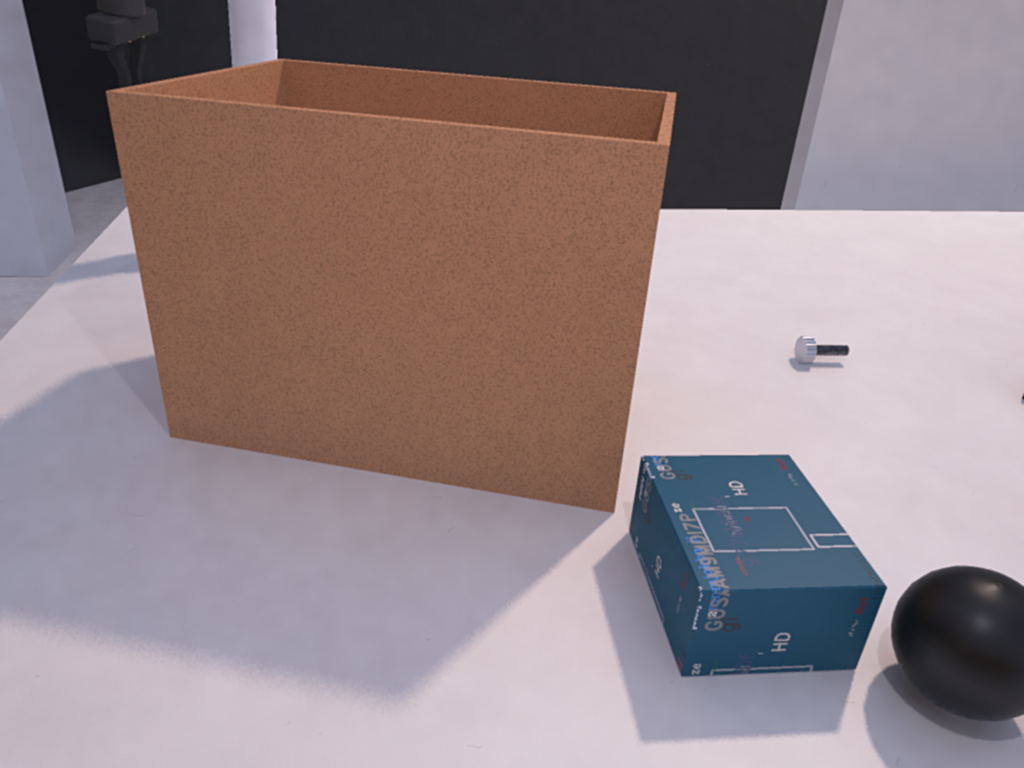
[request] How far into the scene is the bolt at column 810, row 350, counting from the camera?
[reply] I'd say 65.6 centimetres.
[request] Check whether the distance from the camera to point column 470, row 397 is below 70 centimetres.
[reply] yes
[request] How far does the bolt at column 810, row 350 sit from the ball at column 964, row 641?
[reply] Roughly 36.8 centimetres.
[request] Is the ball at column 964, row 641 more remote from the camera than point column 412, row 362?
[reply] no
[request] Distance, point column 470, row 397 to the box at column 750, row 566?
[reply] I'd say 18.4 centimetres.
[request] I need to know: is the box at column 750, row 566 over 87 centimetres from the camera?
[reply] no
